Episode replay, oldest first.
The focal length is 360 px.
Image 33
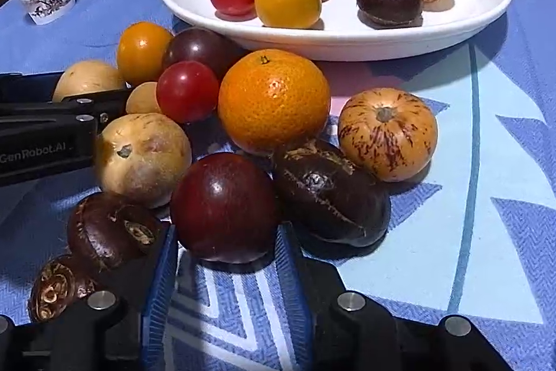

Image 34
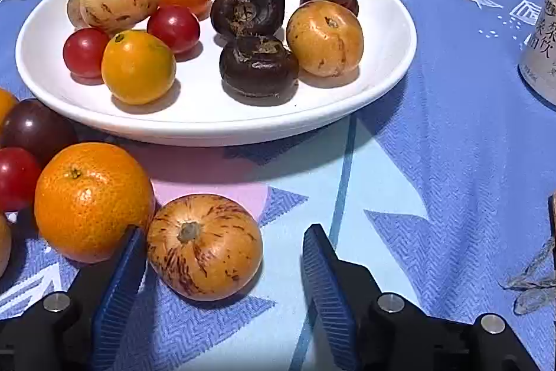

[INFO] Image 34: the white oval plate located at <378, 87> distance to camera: 0.151 metres
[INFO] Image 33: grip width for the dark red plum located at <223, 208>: 0.036 metres
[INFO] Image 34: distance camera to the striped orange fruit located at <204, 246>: 0.112 metres
